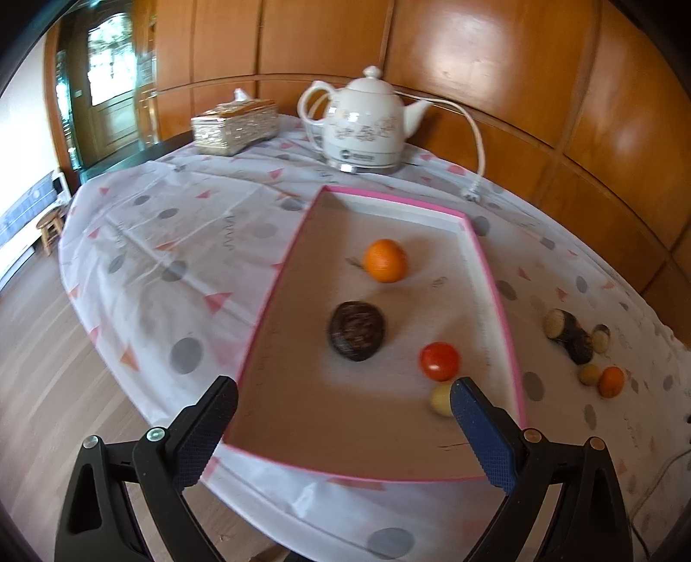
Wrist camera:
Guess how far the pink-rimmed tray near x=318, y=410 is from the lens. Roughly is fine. Around 16 centimeters.
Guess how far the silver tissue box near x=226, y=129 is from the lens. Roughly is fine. Around 41 centimeters.
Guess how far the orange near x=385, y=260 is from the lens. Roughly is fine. Around 22 centimeters.
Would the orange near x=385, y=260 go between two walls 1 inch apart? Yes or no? No.
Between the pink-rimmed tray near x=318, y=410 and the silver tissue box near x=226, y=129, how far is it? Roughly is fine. Around 52 centimeters.
